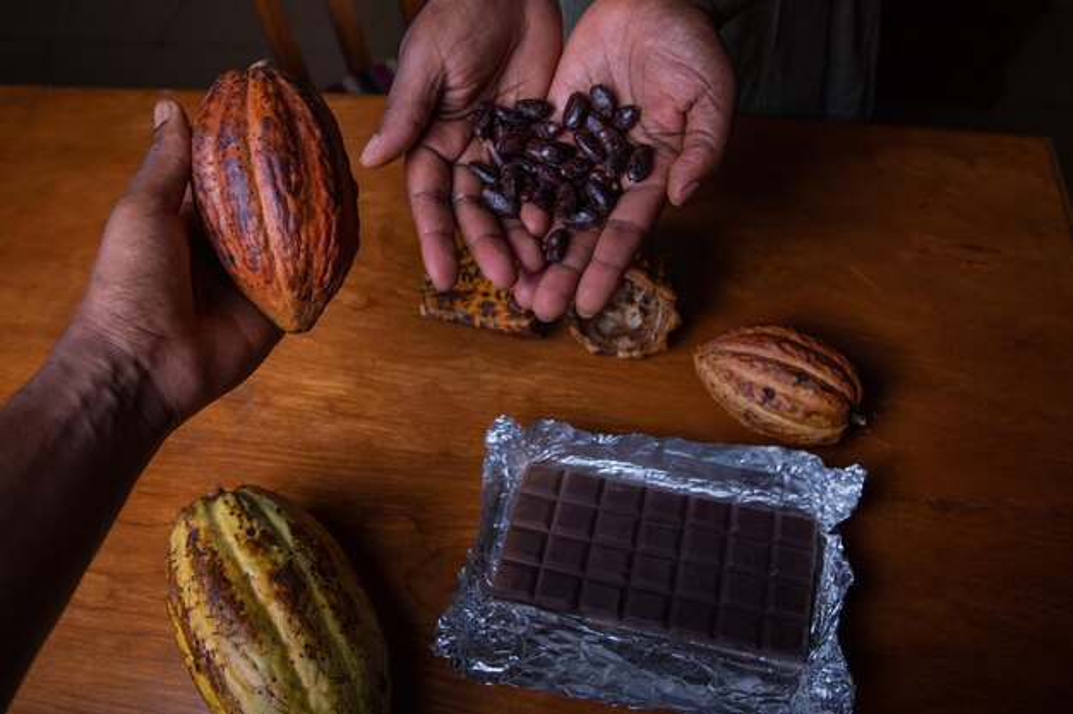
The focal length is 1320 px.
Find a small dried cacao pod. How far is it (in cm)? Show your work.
Position in the image: (275, 192)
Edges: (247, 72), (305, 329)
Span in the image = sqrt((305 - 247)^2 + (329 - 72)^2) = 263 px
Actual span: about 12.9 cm
Distance = focal length * actual span / span in the image = 1320 * 12.9 / 263 = 64.7 cm
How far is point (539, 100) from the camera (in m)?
0.83
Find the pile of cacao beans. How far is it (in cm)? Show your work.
Position in the image: (559, 160)
Edges: (470, 166), (653, 153)
Span in the image = sqrt((653 - 470)^2 + (166 - 153)^2) = 183 px
Actual span: about 11.0 cm
Distance = focal length * actual span / span in the image = 1320 * 11.0 / 183 = 79.3 cm
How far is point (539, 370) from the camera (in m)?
0.79
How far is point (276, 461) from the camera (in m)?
0.76
